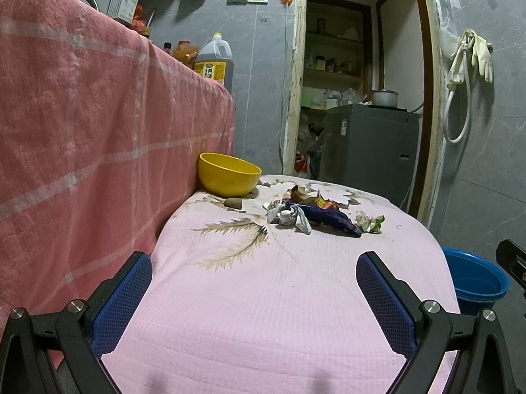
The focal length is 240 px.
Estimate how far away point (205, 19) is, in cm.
83.5
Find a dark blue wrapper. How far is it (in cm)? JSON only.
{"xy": [330, 219], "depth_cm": 34.2}
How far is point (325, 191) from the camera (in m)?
0.53
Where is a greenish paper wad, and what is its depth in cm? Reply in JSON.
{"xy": [370, 223], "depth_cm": 35.0}
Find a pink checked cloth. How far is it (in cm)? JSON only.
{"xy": [52, 139], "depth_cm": 12.3}
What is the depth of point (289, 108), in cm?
90.0
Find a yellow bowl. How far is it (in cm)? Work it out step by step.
Location: (228, 173)
Opposite edges: (197, 167), (255, 185)
Span in the image = √((255 - 197)² + (185 - 167)²) = 61 px
Actual span ≈ 12.3 cm
Depth = focal length · actual span / span in the image = 240 · 12.3 / 61 = 48.4 cm
